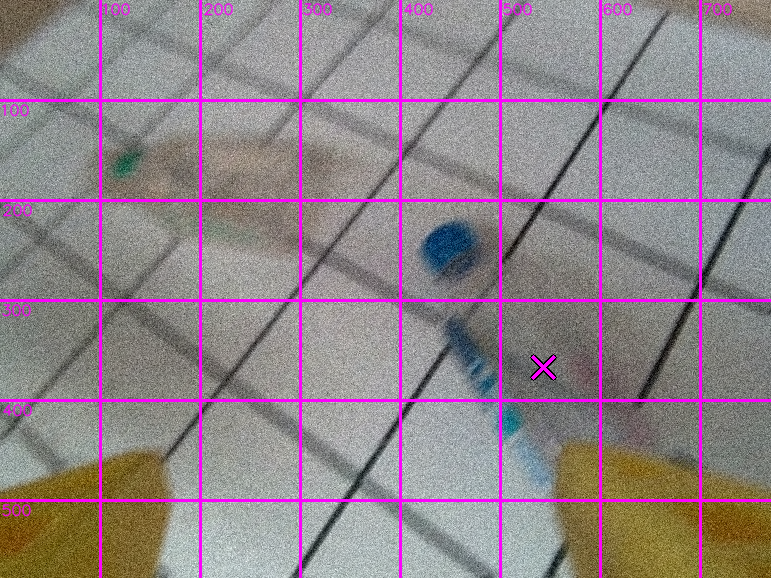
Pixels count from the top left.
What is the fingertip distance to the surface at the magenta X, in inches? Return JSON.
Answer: {"result_in": 9.1}
